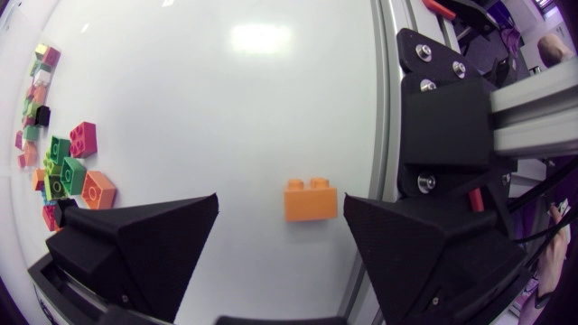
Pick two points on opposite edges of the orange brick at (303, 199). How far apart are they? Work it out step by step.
Physical size: about 3.2 cm
Endpoints: (283, 201), (336, 197)
Size in pixels = sqrt((336 - 283)^2 + (201 - 197)^2) = 53 px
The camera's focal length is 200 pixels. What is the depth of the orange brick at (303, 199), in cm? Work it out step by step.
Distance from the camera = focal length * physical size / size in pixels = 200 * 3.2 / 53 = 12.1 cm
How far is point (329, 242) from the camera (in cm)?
14.4
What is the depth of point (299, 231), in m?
0.145
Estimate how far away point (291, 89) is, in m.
0.154
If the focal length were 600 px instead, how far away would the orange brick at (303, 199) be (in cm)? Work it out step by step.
Distance from the camera = focal length * physical size / size in pixels = 600 * 3.2 / 53 = 36.2 cm
